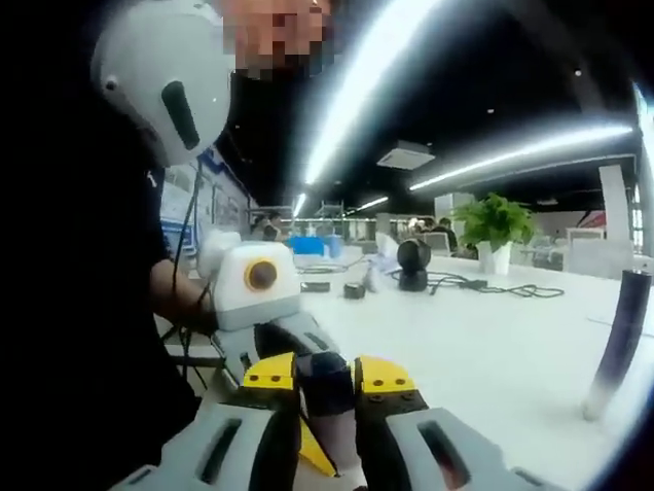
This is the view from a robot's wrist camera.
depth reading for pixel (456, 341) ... 23.5 cm
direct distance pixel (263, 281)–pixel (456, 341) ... 25.5 cm
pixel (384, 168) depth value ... 445.9 cm
